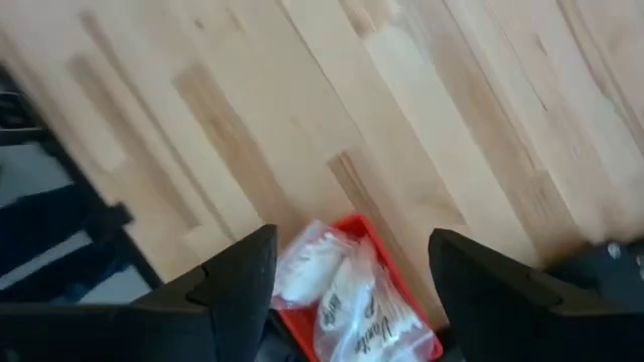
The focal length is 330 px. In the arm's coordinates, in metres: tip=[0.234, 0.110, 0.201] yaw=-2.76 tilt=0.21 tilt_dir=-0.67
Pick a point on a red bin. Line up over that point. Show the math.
Red bin: pixel (401, 292)
Where the gripper would land: (357, 163)
Error right in the image ≈ 0.041 m
Error up in the image ≈ -0.109 m
Image right, in the arm's axes = (cos(yaw), sin(yaw)) = (cos(-2.76), sin(-2.76)) = (-0.928, -0.372)
Image up, in the arm's axes = (-sin(yaw), cos(yaw)) = (0.372, -0.928)
Move = error right × image right + error up × image up = 0.041 × (-0.928, -0.372) + (-0.109) × (0.372, -0.928) = (-0.079, 0.086) m
New position = tip + move = (0.234, 0.110) + (-0.079, 0.086) = (0.155, 0.196) m
Length of the move = √((-0.079)² + 0.086²) = 0.117 m
Lined up already (within 0.02 m)? 0.117 ≥ 0.02, so no
